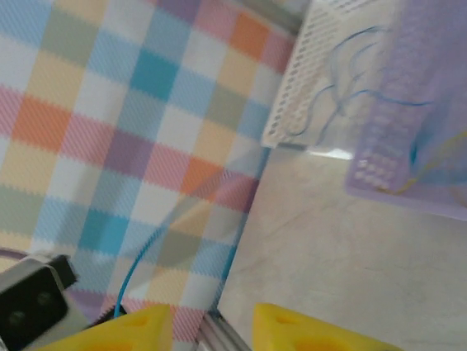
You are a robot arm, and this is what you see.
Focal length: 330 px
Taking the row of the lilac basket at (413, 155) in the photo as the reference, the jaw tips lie below it.
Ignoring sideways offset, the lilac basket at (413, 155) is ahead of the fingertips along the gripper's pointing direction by 13 inches.
